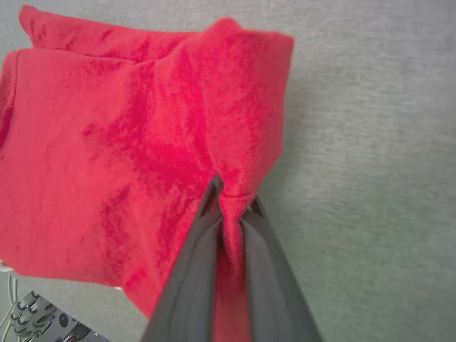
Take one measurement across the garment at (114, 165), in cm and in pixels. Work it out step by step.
Physical span ≈ 15.9 cm
Edges: (80, 281), (154, 31)
Span in pixels = sqrt((154 - 80)^2 + (281 - 31)^2) = 261 px
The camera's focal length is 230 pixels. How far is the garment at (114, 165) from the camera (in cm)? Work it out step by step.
Distance = focal length * physical span / span in pixels = 230 * 15.9 / 261 = 14.0 cm
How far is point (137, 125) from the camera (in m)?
0.135
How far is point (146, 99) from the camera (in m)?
0.134
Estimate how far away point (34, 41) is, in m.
0.165
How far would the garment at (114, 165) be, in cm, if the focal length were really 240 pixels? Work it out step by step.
Distance = focal length * physical span / span in pixels = 240 * 15.9 / 261 = 14.6 cm
